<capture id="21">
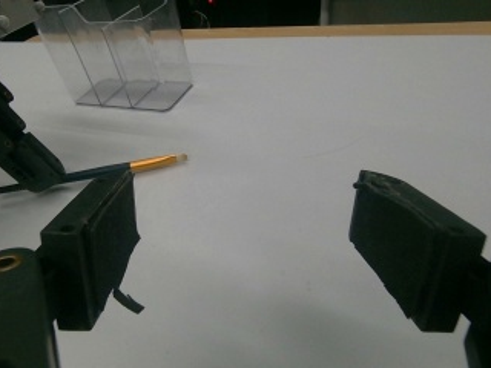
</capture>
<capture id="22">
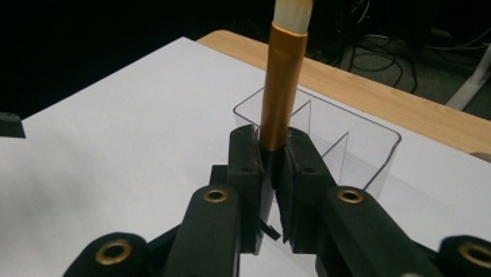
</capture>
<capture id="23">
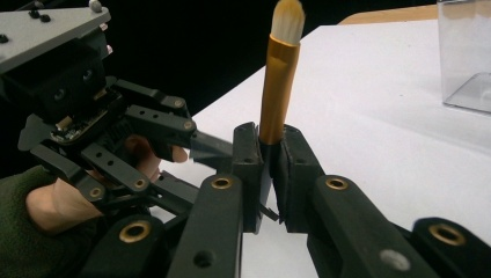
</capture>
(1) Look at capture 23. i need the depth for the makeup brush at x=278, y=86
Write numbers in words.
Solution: Eight centimetres
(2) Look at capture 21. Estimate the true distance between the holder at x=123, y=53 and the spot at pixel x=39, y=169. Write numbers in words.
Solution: Twelve centimetres
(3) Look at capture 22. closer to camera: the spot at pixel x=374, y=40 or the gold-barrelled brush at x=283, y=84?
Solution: The gold-barrelled brush at x=283, y=84
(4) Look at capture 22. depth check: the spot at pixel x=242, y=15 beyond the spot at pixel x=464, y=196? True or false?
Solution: True
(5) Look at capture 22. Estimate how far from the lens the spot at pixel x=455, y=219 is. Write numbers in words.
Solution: Twenty-seven centimetres
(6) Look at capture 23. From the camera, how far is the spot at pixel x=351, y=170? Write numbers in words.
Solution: Twenty-four centimetres
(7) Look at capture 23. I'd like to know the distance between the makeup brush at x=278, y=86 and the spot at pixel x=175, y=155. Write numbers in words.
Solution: Fourteen centimetres
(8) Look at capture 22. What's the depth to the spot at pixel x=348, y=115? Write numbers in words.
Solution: Twenty-four centimetres
